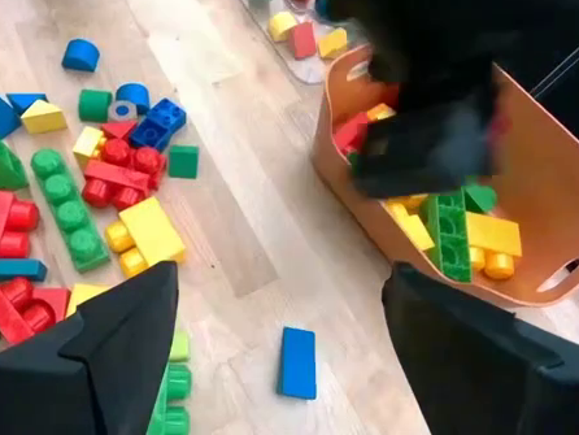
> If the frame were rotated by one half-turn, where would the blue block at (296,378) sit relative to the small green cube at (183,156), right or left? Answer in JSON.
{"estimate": "left"}
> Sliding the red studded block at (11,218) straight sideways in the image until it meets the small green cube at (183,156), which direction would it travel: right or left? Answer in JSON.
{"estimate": "right"}
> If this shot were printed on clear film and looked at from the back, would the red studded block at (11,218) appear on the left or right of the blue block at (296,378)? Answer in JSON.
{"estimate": "right"}
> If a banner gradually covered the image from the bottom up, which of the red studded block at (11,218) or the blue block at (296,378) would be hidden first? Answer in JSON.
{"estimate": "the blue block"}
